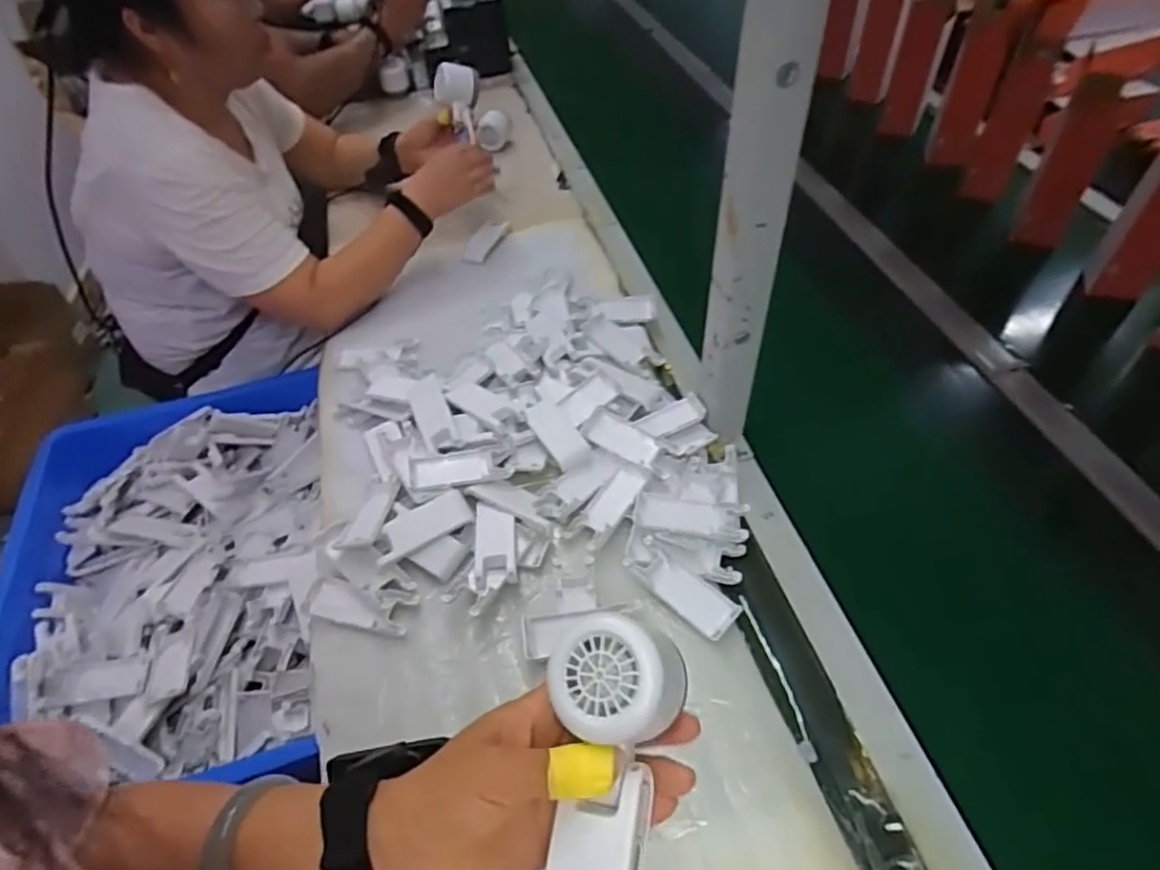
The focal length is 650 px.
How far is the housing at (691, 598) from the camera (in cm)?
58.6
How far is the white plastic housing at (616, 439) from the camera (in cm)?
68.8
